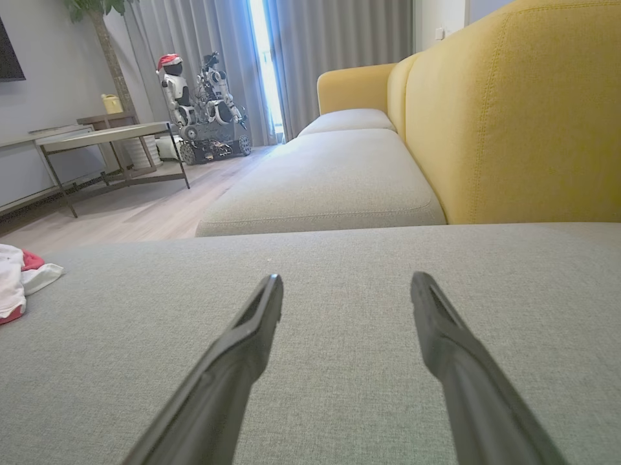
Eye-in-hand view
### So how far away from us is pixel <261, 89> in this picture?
about 3.727 m

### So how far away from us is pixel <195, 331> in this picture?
about 0.297 m

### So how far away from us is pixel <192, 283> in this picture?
about 0.380 m

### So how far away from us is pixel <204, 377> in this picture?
about 0.068 m

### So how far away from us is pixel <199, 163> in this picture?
about 3.364 m

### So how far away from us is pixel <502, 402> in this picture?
about 0.057 m

